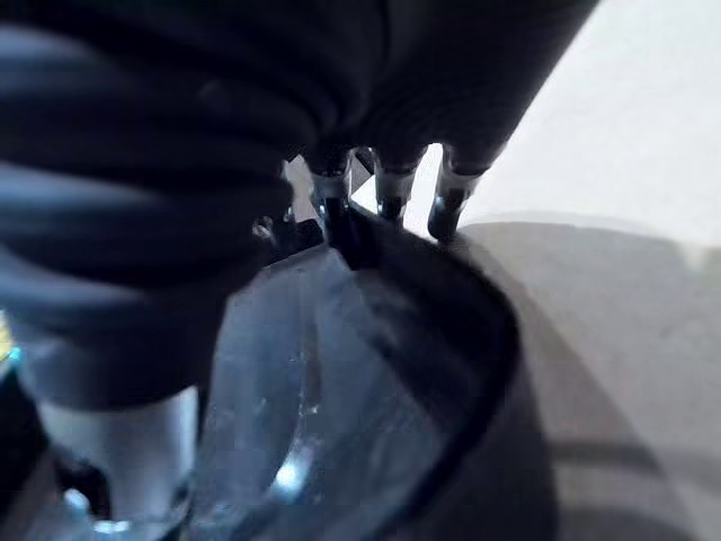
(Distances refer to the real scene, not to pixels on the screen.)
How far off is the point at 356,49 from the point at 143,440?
0.408ft

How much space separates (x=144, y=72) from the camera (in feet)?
0.23

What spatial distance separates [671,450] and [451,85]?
0.12 metres

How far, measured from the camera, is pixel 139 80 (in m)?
0.07

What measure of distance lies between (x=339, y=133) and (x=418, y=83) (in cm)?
2.6

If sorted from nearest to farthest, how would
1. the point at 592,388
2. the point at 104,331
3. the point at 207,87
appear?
the point at 207,87 < the point at 104,331 < the point at 592,388

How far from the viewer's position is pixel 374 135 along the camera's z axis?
0.345ft

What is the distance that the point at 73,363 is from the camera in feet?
0.30

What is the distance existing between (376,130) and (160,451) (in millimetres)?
125

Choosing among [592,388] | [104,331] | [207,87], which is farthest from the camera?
[592,388]

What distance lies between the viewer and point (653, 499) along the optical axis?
97mm

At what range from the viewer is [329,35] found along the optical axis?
6.3 cm

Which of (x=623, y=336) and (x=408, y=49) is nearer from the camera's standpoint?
(x=408, y=49)

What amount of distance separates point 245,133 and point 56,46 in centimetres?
3.8

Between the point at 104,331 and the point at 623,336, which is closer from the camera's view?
the point at 104,331

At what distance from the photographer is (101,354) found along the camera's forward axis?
0.09 m

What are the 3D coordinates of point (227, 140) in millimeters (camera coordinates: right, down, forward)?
(-22, -28, 66)

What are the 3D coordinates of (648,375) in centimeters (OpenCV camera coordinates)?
(9.6, 2.7, 11.2)

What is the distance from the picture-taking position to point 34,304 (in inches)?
3.18

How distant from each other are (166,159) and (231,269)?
0.111 ft

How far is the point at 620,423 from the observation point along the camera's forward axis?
0.361ft

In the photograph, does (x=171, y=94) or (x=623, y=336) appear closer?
(x=171, y=94)

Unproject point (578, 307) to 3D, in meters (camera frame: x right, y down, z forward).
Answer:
(0.086, 0.006, 0.131)
